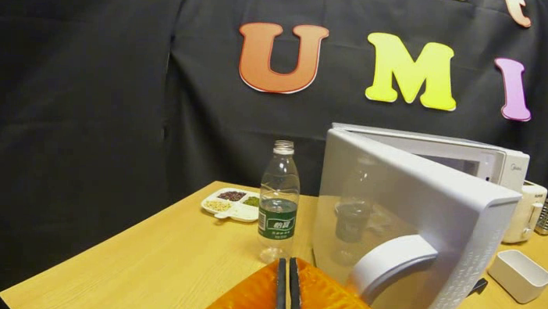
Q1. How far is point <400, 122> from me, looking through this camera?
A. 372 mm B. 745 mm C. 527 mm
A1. B.

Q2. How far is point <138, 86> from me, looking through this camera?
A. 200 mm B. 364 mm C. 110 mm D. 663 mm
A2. D.

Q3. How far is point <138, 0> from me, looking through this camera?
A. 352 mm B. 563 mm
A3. B.

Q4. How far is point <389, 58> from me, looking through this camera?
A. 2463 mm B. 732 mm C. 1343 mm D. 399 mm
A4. B.

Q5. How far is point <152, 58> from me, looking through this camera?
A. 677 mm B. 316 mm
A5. A.

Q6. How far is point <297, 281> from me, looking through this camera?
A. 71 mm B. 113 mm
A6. B.

